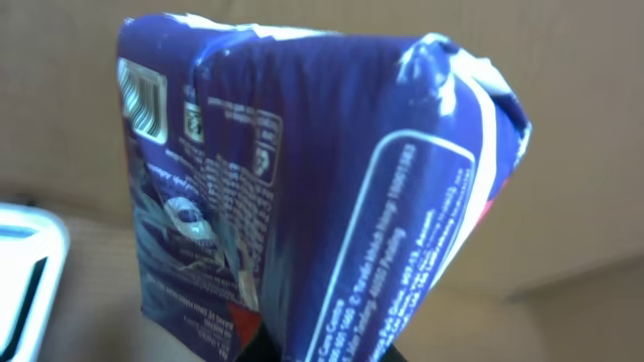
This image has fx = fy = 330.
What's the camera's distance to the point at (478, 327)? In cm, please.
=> 50.4
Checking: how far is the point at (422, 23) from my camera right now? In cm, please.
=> 20.8
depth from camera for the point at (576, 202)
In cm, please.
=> 40.0
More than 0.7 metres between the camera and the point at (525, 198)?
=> no
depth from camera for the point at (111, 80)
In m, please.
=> 0.224
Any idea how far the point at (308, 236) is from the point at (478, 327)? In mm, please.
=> 550
